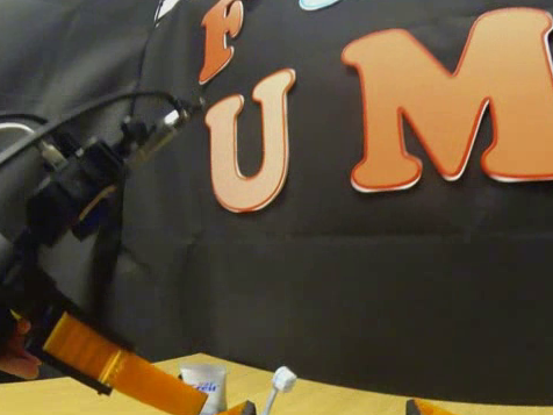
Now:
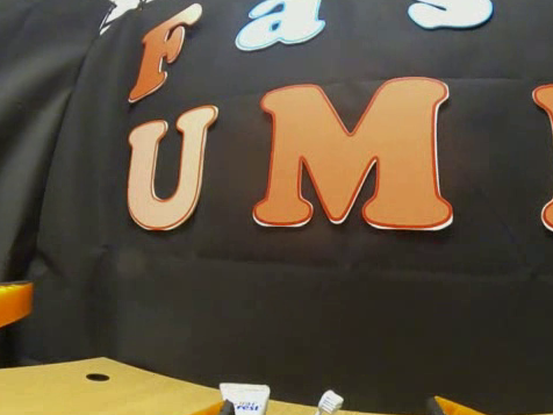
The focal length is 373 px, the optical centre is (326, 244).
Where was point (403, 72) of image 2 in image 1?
[496, 5]
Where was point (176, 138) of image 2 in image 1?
[254, 110]
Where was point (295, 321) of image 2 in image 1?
[415, 303]
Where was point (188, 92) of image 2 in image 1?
[259, 62]
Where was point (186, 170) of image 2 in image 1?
[270, 141]
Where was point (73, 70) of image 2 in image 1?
[135, 62]
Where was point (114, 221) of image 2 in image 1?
[199, 207]
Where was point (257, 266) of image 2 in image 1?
[365, 241]
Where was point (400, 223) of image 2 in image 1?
[529, 173]
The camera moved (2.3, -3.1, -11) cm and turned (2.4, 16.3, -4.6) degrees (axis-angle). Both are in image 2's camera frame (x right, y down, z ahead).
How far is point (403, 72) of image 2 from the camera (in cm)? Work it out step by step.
In image 1: (496, 5)
Lens distortion: too large to triangulate
Estimated depth: about 62.3 cm
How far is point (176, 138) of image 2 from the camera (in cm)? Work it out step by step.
In image 1: (254, 110)
Lens distortion: too large to triangulate
Estimated depth: about 80.5 cm
